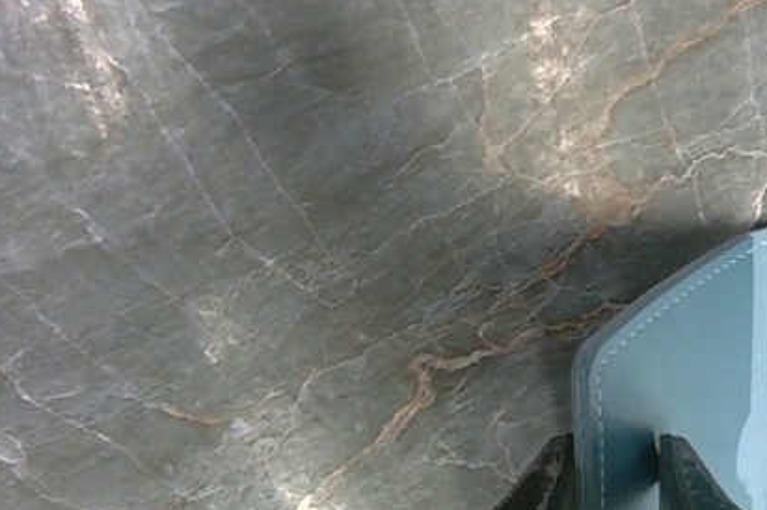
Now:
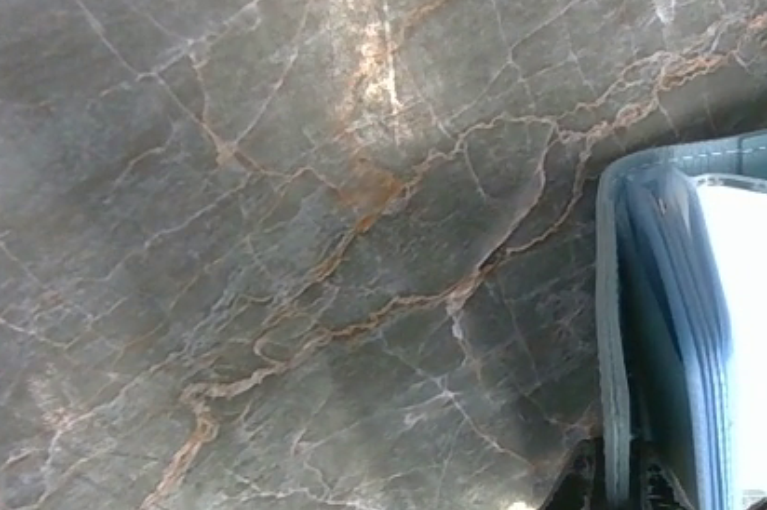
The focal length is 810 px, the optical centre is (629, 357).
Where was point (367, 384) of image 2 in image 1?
[566, 378]
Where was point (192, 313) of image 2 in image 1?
[436, 292]
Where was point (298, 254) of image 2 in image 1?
[533, 251]
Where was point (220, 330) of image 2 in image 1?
[454, 310]
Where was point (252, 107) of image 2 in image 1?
[522, 117]
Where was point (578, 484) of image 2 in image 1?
on the gripper
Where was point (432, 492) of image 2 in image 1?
hidden
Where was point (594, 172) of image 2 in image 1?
out of view
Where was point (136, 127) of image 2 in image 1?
[427, 125]
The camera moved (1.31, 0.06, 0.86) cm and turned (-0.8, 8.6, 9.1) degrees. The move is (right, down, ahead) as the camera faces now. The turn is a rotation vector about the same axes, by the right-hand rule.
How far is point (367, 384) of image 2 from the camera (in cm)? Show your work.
Same point in image 1: (566, 378)
Lens distortion: small
Corrected for the turn = (566, 378) rotated by (0.8, -8.6, -9.1) degrees = (445, 387)
Parallax in x = 445 - 367 = 78 px
Pixels from centre = 445 - 629 = -184 px
Depth = (focal length * move right - pixels from centre * move ahead) / parallax = (810 * 1.31 - (-184) * 0.86) / 78 = (1061.1 - (-158.24)) / 78 = 1219.34 / 78 = 15.6 cm
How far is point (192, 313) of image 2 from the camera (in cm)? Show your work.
Same point in image 1: (436, 292)
Lens distortion: small
Corrected for the turn = (436, 292) rotated by (0.8, -8.6, -9.1) degrees = (293, 320)
Parallax in x = 293 - 192 = 101 px
Pixels from centre = 293 - 629 = -336 px
Depth = (focal length * move right - pixels from centre * move ahead) / parallax = (810 * 1.31 - (-336) * 0.86) / 101 = (1061.1 - (-288.96)) / 101 = 1350.06 / 101 = 13.4 cm
